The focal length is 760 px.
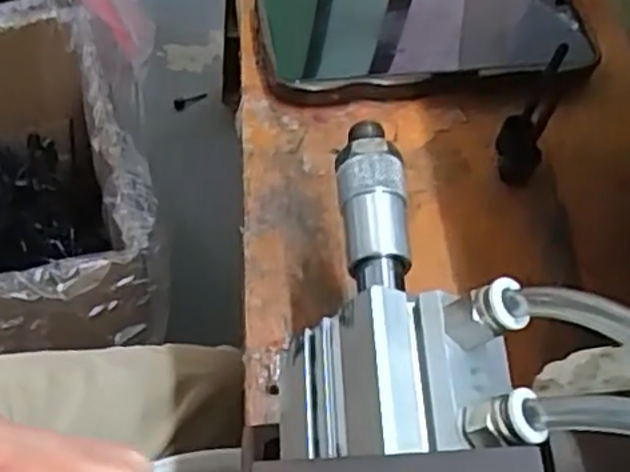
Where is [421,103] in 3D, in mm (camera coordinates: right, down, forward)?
(50, -64, 392)

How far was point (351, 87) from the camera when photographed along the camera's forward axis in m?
0.382

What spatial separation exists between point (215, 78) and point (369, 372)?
1.189 m

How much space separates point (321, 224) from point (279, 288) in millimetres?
39

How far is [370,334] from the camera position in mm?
225

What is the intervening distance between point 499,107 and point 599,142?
0.054 meters

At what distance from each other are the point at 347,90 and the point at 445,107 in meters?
0.049

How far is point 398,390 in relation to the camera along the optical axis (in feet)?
0.741

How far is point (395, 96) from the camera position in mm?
388

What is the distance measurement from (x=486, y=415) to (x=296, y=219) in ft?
0.559

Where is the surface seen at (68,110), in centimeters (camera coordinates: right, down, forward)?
(-27.3, -13.8, 82.3)

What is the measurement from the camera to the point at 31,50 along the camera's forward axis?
758mm

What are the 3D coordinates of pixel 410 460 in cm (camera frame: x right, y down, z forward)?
(2.3, 5.6, 18.9)

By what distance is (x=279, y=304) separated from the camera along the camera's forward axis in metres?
0.323

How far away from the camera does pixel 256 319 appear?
31.9 cm

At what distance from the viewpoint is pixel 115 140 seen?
2.269 feet

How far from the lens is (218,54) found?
4.496 ft
